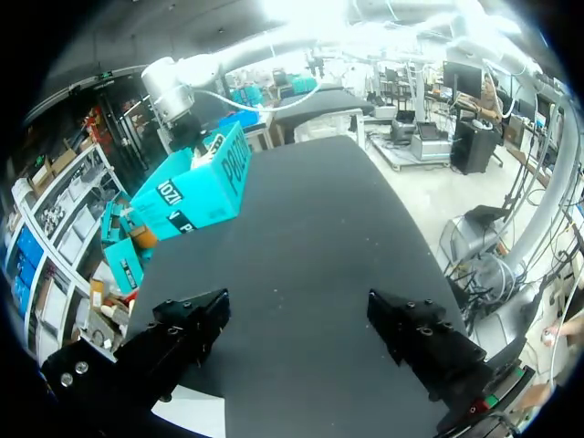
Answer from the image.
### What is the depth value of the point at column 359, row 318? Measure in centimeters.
24.4 centimeters

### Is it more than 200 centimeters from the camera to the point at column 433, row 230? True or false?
false

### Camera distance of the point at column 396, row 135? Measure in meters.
1.897 meters

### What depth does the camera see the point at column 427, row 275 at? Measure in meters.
0.257 meters

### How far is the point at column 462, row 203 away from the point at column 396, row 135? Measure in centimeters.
114.1 centimeters

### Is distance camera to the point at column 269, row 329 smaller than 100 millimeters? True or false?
false

